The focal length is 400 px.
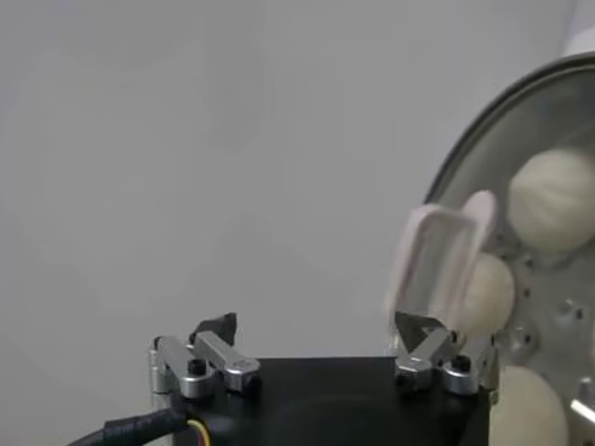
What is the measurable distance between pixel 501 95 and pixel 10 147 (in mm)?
620

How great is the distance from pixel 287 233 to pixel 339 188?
0.335 ft

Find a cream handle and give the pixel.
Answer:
[441,261]

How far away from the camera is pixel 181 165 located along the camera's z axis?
56.7cm

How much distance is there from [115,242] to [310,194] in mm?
295

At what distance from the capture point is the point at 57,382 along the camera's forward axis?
0.606 meters

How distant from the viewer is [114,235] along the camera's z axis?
0.578 m

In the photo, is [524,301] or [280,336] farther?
[280,336]

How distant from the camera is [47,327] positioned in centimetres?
59.3

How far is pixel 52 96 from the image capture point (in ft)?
1.815

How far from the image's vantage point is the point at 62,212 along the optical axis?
0.573m

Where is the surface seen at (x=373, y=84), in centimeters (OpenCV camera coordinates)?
(11.0, -20.0, 57.6)

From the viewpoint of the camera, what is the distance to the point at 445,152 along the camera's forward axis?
0.590 meters

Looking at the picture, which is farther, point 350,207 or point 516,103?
point 350,207

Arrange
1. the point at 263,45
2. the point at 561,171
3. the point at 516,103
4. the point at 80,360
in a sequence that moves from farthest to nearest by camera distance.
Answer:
the point at 80,360 → the point at 263,45 → the point at 516,103 → the point at 561,171

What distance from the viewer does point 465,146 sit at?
34.4 centimetres

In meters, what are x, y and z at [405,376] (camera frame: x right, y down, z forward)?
(0.042, 0.060, 0.156)

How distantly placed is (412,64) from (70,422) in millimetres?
754
